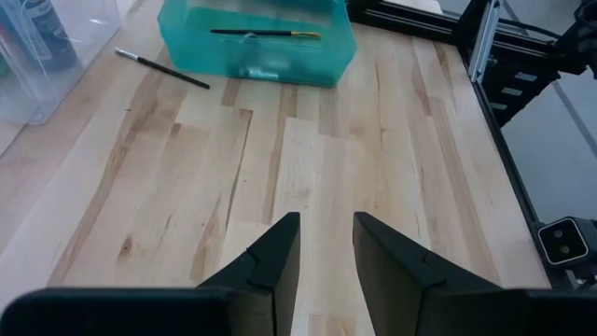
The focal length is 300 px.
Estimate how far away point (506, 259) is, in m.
0.343
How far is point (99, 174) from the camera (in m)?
0.305
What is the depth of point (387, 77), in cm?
49.5
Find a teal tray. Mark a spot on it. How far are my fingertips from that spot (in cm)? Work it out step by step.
Where the fingertips would meet: pixel (329, 223), depth: about 11.0 cm
Teal tray: pixel (308, 61), depth: about 41.7 cm
Ahead = object depth - fingertip depth = 41.7 - 11.0 = 30.7 cm
Right of the fingertips: about 0.0 cm
Down from the fingertips: about -17.1 cm
Total distance = sqrt(ahead^2 + right^2 + down^2) = sqrt(30.7^2 + 0.0^2 + (-17.1)^2) = 35.1 cm
